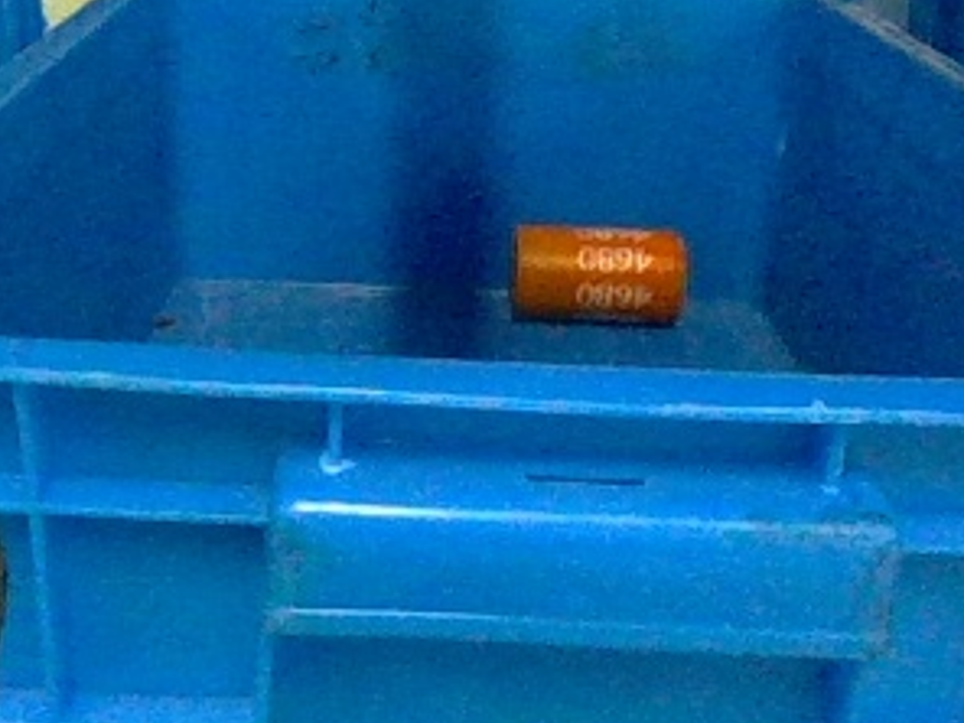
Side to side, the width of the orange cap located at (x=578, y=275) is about 4 centimeters.
